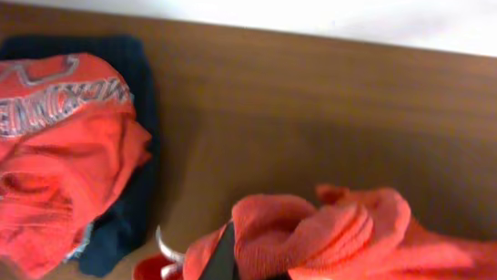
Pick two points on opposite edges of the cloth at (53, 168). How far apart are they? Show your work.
Actual size ≈ 24.4 cm
Edges: (53, 57), (53, 267)
Size in pixels = 267 - 57 = 210 px
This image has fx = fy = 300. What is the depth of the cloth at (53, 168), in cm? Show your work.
Distance from the camera = focal length * actual size / size in pixels = 300 * 24.4 / 210 = 34.9 cm
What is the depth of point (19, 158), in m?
0.309
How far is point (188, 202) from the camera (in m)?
0.402
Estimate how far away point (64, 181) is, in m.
0.306
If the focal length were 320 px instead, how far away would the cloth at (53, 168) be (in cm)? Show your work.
Distance from the camera = focal length * actual size / size in pixels = 320 * 24.4 / 210 = 37.2 cm
